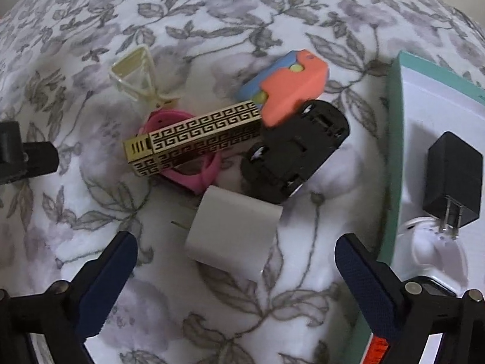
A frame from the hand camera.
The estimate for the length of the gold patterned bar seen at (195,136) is 7.8 cm.
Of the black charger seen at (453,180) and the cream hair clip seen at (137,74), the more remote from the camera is the cream hair clip.
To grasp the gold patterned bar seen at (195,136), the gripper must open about 2.3 cm.
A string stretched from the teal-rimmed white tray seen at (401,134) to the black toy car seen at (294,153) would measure 7.1 cm.
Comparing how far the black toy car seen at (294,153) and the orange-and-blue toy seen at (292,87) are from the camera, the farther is the orange-and-blue toy.
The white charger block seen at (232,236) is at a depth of 12.3 cm.
